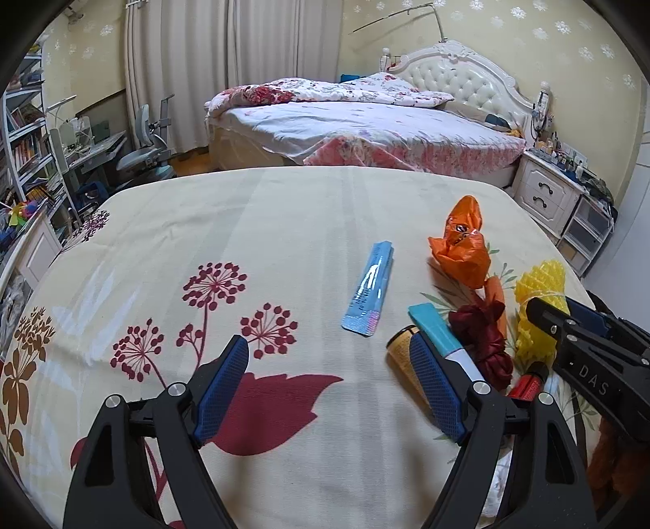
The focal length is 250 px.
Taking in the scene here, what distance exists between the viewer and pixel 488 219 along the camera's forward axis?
0.942 ft

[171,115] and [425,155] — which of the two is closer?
[425,155]

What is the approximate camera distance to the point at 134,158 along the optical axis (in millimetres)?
1402

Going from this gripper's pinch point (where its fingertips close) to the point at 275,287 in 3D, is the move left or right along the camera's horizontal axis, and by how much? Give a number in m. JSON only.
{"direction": "left", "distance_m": 0.042}

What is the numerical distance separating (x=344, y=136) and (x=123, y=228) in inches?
17.76

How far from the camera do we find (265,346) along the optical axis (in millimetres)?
158

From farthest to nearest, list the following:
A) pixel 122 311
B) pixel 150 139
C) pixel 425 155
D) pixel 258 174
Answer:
pixel 150 139
pixel 425 155
pixel 258 174
pixel 122 311

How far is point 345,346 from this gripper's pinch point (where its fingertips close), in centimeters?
3.5

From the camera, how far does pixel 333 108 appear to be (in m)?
0.89

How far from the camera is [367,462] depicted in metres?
0.11

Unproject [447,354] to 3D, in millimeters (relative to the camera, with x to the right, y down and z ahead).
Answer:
(79, 54, 146)

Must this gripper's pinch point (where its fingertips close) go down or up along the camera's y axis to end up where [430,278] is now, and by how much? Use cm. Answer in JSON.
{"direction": "up", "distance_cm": 3.1}

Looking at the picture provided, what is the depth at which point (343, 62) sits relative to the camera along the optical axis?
7.745 feet

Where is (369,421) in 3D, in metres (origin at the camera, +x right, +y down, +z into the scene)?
(0.024, 0.085, 0.125)

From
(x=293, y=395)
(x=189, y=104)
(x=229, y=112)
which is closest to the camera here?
(x=293, y=395)

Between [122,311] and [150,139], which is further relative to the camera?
[150,139]

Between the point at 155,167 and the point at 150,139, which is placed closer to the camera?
the point at 150,139

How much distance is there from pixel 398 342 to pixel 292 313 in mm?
78

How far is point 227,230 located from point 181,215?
86 millimetres

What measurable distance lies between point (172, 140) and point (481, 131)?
276.0 cm

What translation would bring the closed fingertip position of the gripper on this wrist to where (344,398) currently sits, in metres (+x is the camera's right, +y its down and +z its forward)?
(0.010, 0.039, 0.004)

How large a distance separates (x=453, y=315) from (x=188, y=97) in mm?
2844

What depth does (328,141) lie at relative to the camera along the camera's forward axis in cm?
48.1

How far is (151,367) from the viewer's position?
0.14 metres

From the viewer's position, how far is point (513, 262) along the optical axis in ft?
0.75

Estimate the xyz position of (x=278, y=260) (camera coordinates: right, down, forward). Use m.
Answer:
(-0.044, -0.011, 0.217)

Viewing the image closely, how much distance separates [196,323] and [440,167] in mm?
919
